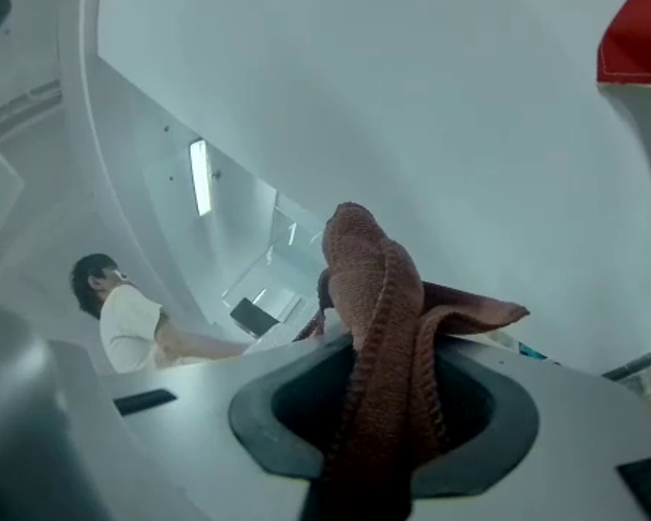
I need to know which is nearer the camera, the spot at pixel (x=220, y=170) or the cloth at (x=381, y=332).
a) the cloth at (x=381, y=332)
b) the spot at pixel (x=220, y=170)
a)
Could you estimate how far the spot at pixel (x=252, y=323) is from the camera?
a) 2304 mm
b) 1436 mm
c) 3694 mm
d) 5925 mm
b)
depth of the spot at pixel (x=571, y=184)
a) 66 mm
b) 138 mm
b)
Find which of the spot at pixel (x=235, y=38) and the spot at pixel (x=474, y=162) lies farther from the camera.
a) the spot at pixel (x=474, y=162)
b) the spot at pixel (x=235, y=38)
b)
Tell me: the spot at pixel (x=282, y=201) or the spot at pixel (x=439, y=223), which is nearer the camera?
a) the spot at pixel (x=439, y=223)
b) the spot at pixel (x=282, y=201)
a)
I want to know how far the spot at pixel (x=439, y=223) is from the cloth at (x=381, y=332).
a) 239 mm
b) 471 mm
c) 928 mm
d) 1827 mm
a)
